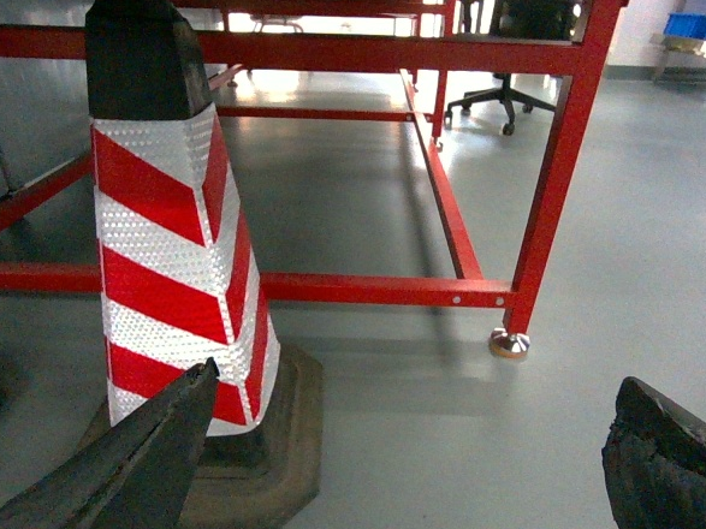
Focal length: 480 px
**Question:** Can you tell how much farther the camera is from the surface at (x=337, y=394) than from the surface at (x=124, y=474), in cm?
**Answer:** 77.6

**Question:** is the surface at (x=518, y=309) further away than 66 cm from cam
True or false?
**Answer:** true

**Question:** Tell me the distance between the camera and the surface at (x=532, y=289). Answer in cm.
**Answer:** 86.2

